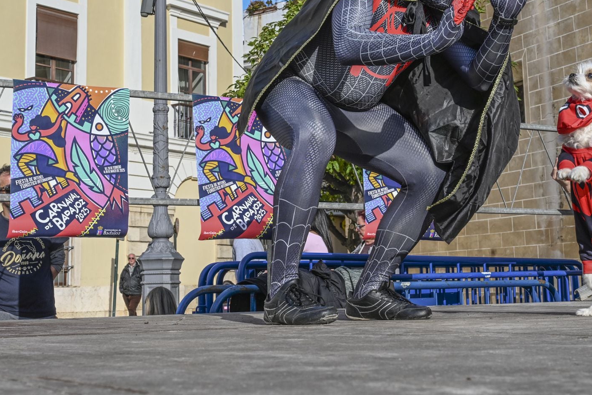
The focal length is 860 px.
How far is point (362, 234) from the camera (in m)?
7.793
